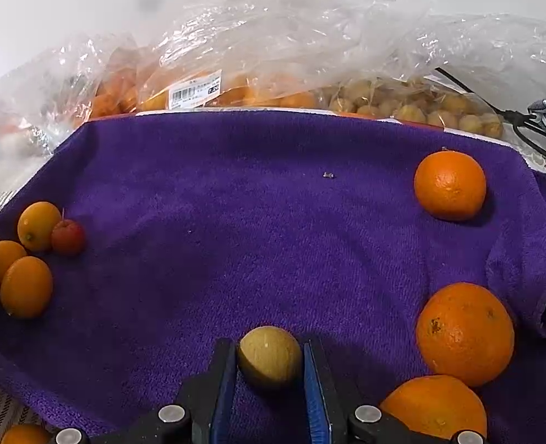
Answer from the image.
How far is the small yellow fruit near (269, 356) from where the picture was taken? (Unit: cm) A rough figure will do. Looking through the camera, the small yellow fruit near (269, 356) is about 11 cm away.
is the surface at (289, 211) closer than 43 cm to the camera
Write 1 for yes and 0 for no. 1
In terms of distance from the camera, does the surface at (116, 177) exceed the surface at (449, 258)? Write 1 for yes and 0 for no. 1
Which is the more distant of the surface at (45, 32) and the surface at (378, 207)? As for the surface at (45, 32) and the surface at (378, 207), the farther away is the surface at (45, 32).
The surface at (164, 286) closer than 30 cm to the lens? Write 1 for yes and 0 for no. 1
